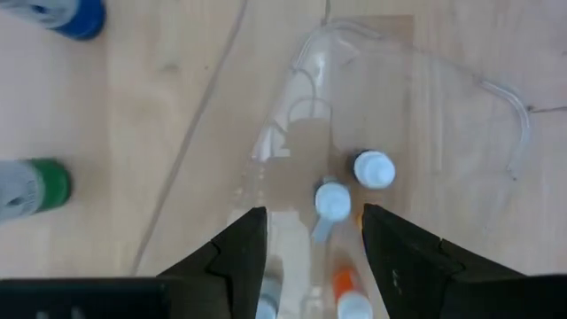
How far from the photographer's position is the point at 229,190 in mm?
180

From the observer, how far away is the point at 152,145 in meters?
0.181

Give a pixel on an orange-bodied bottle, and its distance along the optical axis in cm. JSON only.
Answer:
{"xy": [348, 285], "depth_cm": 15.9}

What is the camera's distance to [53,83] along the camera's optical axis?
7.18 inches

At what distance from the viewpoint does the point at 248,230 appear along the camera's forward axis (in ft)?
0.269

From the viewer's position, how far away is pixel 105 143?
18.3 cm

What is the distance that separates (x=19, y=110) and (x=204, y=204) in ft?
0.445

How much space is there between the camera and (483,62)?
165 millimetres

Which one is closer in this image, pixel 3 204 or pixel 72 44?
pixel 3 204

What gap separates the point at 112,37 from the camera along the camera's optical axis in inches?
7.01

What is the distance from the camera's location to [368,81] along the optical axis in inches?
6.71

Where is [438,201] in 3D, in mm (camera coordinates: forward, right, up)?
(172, 92, -24)

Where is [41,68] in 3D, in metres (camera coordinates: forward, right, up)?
(0.182, -0.157, 0.060)

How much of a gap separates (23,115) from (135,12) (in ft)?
0.329

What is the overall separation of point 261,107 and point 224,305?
0.437ft

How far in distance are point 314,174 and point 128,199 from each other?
0.122m

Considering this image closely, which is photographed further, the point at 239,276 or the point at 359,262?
the point at 359,262

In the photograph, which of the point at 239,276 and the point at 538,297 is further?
the point at 239,276
